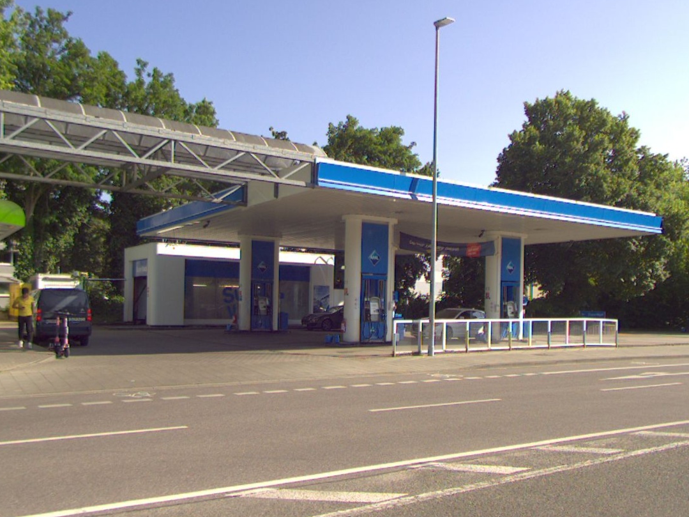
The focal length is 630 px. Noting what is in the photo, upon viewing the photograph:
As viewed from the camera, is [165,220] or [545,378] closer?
[545,378]

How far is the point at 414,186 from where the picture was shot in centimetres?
2066

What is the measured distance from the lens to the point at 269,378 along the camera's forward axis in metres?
13.3

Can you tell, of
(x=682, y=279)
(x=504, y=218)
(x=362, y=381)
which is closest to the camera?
(x=362, y=381)

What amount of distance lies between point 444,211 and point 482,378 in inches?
442

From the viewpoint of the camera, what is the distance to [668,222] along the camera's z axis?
4276cm

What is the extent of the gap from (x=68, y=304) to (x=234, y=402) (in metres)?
13.1

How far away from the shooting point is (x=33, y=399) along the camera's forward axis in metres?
9.82

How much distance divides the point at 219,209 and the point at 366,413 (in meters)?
16.9

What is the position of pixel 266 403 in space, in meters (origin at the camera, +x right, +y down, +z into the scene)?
(-1.22, 2.16, 9.61)

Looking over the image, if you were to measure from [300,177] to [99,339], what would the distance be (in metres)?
9.33

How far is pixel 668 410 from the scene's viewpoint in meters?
9.39

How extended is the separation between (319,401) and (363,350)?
31.2 feet

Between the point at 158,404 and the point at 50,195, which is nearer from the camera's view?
the point at 158,404

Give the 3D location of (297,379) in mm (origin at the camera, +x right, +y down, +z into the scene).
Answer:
(-1011, 2480, 13285)

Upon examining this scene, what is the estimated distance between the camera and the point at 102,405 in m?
9.17

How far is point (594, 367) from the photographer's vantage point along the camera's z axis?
16674 mm

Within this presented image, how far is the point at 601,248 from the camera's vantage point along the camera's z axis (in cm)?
5076

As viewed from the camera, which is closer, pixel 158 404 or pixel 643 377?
pixel 158 404

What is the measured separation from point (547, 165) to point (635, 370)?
1173 inches

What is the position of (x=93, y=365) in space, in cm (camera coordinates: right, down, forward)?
(-571, 232, 1375)

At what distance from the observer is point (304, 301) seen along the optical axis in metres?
39.3

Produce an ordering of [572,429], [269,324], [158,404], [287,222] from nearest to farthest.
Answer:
1. [572,429]
2. [158,404]
3. [287,222]
4. [269,324]
